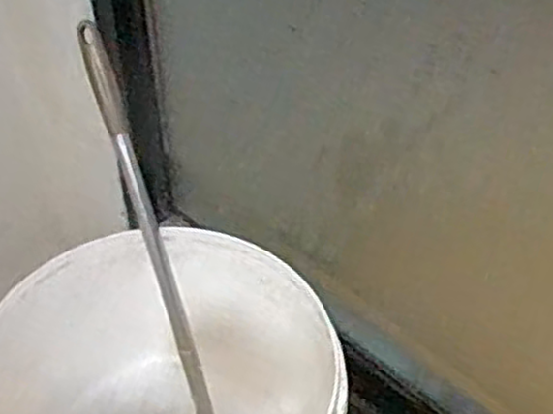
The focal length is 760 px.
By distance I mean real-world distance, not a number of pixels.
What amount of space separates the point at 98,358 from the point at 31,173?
16.91 inches

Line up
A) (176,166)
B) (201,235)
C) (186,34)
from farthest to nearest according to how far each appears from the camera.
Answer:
(176,166) > (186,34) > (201,235)

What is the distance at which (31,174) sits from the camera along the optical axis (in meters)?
1.14

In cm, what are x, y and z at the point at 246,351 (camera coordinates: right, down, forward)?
(-3.0, 14.4, 76.4)

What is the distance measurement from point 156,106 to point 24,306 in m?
0.35

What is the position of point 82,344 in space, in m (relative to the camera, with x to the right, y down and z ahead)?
(-0.196, 0.139, 0.777)

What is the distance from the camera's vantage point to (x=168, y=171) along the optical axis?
1.00m

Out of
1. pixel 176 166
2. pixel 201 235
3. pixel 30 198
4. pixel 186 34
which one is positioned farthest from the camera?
pixel 30 198

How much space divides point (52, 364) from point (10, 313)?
103mm

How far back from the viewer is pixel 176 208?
102.4cm

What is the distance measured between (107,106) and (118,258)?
14.9cm

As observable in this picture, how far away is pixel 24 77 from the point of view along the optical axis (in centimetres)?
103.8

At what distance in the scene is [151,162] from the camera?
99.3cm

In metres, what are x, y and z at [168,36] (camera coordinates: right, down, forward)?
(-0.127, -0.202, 0.894)

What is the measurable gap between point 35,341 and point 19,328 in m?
0.03

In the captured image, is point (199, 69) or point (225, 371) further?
point (199, 69)

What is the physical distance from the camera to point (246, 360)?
76.5 cm

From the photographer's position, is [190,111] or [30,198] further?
[30,198]

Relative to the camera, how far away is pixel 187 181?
1.00 metres

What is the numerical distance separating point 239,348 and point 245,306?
1.70 inches

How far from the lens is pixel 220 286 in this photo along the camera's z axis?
757mm

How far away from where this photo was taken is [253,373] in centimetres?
76.4

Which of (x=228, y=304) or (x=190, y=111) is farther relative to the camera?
(x=190, y=111)
